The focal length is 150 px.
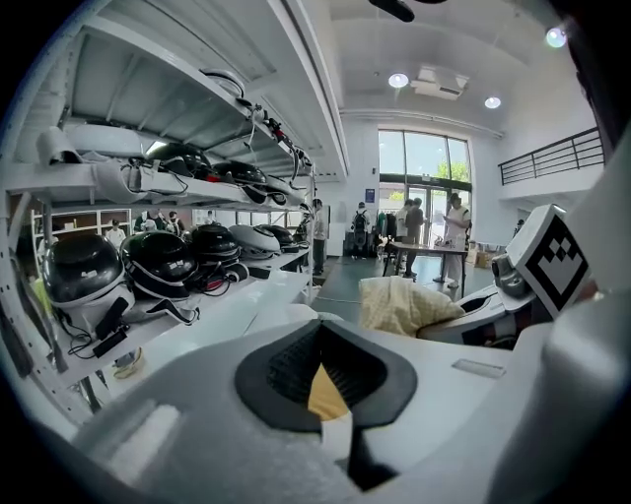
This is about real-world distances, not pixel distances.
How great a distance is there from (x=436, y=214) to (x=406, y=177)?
161.3cm

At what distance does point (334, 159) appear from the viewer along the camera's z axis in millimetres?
2795

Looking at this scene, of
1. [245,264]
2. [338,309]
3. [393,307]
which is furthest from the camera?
[338,309]

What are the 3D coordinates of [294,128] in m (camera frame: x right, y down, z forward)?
(-0.404, -2.010, 2.032)

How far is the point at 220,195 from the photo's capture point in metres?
0.498

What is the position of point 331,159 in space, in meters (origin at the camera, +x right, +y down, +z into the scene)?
(0.269, -1.873, 2.801)

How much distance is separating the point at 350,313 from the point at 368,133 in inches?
204.60

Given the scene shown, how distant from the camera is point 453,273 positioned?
218.6cm

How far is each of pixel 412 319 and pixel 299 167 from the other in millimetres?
1465

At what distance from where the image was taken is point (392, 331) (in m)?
0.136

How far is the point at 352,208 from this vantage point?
4.434 m

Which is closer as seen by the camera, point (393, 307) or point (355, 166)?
point (393, 307)

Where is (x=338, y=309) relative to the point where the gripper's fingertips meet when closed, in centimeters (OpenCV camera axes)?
(23.2, 67.1, 160.7)

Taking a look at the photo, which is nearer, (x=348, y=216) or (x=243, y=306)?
(x=243, y=306)

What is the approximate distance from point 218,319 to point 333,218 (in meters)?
4.121

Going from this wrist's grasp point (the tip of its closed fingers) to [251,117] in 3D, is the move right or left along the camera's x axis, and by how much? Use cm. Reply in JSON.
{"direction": "left", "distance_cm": 28.6}

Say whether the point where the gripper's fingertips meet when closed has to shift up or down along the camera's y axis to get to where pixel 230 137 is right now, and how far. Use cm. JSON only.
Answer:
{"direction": "up", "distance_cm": 77.1}

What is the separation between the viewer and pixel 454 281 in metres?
2.286

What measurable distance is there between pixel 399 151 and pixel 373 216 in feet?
8.248

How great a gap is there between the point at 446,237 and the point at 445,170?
3.758 metres

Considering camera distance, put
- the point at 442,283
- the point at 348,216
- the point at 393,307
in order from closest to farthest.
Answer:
the point at 393,307 → the point at 442,283 → the point at 348,216

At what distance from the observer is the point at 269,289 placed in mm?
1386

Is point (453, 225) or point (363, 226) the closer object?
point (453, 225)

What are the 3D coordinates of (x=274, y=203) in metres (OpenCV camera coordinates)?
(-0.272, -0.289, 0.872)

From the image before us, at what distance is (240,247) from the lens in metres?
0.930

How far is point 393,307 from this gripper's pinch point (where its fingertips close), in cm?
8.4

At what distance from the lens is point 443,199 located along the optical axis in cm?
409.8
